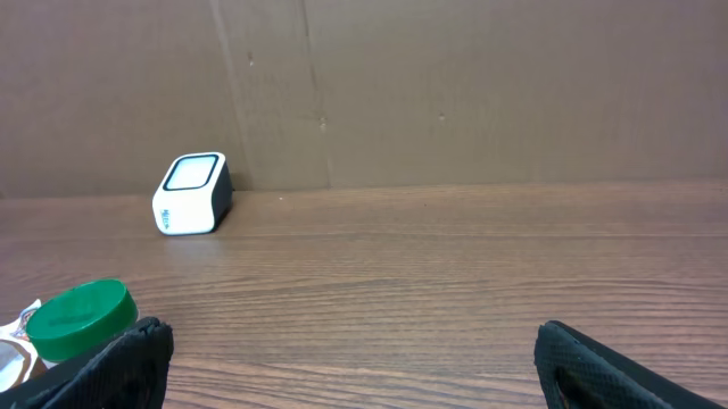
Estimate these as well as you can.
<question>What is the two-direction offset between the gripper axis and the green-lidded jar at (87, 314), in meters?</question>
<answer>You'd move 0.205 m left and 0.118 m down.</answer>
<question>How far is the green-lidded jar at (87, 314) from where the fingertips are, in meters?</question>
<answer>It measures 0.275 m.</answer>
